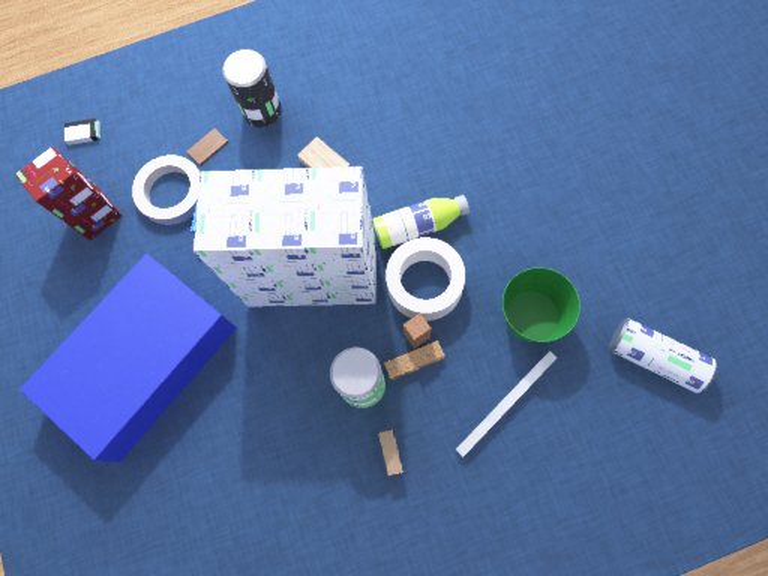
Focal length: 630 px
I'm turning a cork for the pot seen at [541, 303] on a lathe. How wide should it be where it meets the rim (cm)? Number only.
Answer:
10.3
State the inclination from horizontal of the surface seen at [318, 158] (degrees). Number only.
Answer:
1
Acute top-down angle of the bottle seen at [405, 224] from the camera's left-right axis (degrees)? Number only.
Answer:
19
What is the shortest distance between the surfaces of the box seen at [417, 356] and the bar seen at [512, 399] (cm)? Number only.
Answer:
10.1
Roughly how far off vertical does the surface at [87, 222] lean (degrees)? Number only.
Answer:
0
